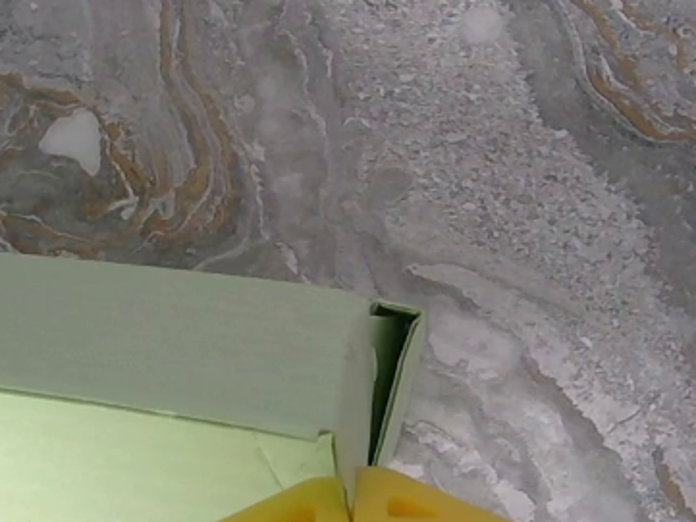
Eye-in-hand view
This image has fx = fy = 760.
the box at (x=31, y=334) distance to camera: 11.7 cm
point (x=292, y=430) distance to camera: 10.1 cm
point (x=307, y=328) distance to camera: 10.9 cm
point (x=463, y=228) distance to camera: 21.2 cm
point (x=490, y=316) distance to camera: 20.9 cm
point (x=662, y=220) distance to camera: 20.6 cm
